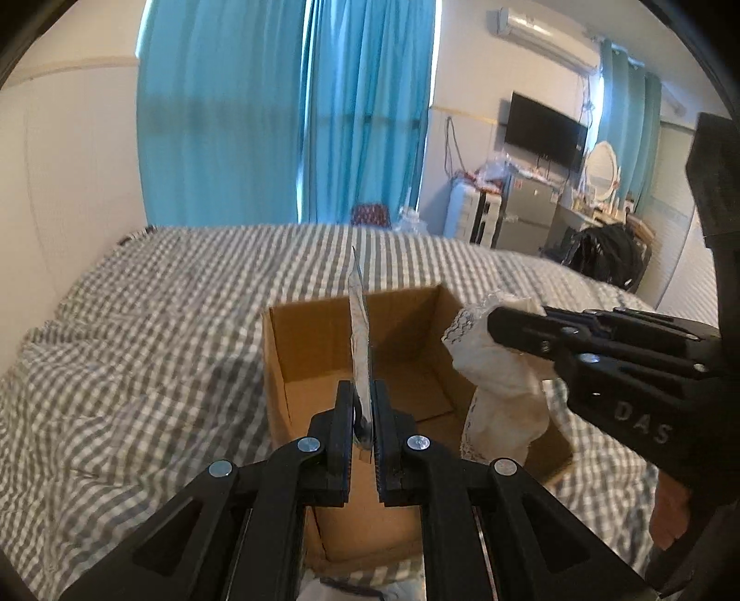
Depth ordering question: the checked bedcover near x=139, y=370 in front of point x=453, y=539 relative to the camera?
=> No.
I want to know how far the TV is from the camera. Answer in inches.
=> Roughly 54.7 in.
Point x=348, y=103 closer than 100 in to the lens?
=> Yes.
